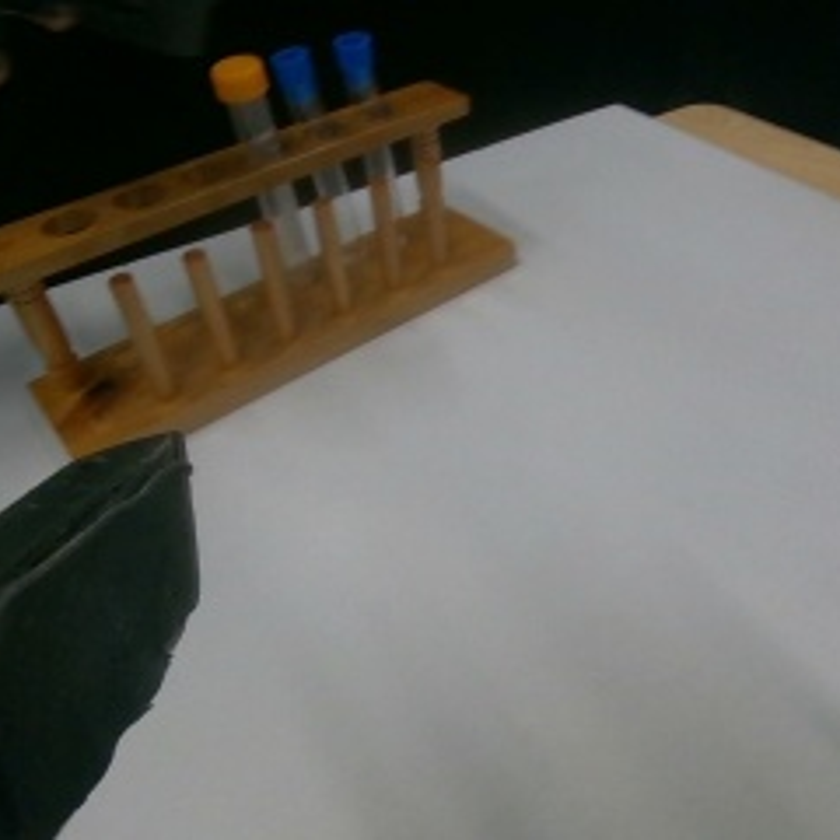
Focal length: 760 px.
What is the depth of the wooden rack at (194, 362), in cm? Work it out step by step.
Real span ~ 10.6 cm
Edges: (200, 158), (279, 386)
Span in pixels = sqrt((279 - 200)**2 + (386 - 158)**2) = 241 px
Distance from the camera = focal length * real span / span in pixels = 760 * 10.6 / 241 = 33.4 cm
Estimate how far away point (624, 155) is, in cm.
51.7
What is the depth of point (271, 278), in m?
0.34
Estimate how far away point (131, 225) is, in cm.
30.4
